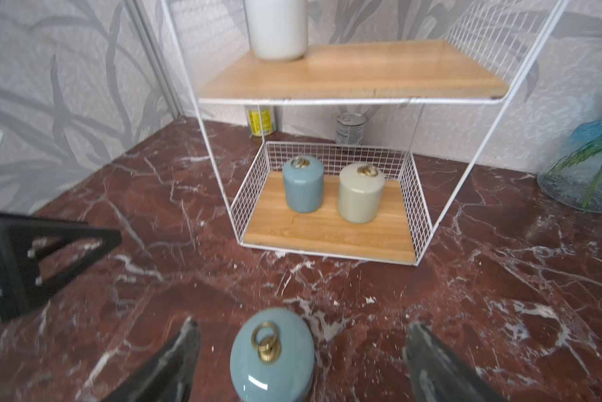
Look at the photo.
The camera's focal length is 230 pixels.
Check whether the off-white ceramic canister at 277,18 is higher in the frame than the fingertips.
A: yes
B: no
A: yes
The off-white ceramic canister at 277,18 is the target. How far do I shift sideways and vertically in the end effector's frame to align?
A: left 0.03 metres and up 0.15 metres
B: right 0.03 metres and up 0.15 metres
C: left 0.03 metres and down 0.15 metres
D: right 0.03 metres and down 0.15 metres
A: left 0.03 metres and up 0.15 metres
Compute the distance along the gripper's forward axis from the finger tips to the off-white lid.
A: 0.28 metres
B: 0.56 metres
A: 0.28 metres
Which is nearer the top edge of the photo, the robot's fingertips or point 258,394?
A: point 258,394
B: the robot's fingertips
B: the robot's fingertips
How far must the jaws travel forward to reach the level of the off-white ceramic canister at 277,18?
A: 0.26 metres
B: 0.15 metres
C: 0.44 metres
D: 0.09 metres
A: 0.26 metres
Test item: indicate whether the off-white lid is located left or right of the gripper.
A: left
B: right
B: right
